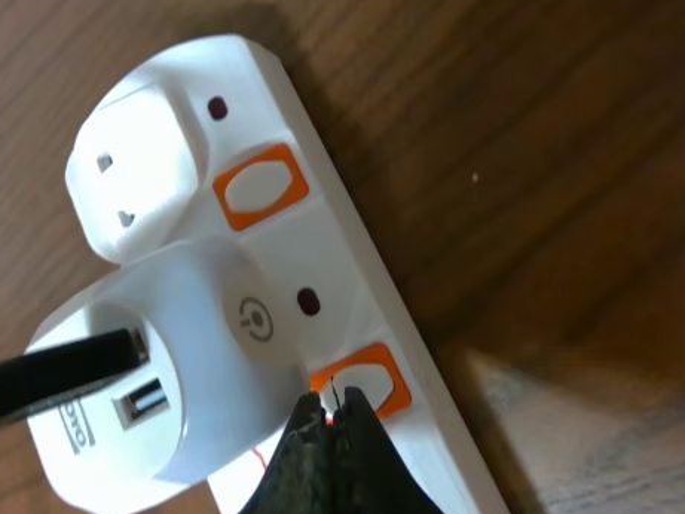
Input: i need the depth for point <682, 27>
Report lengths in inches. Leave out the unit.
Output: 4.0
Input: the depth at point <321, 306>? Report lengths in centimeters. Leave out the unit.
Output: 11.5
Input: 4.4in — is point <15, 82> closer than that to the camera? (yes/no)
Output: no
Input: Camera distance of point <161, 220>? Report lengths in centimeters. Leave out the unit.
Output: 12.8
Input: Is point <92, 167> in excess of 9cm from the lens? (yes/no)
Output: yes
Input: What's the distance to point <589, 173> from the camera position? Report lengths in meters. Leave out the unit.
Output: 0.111
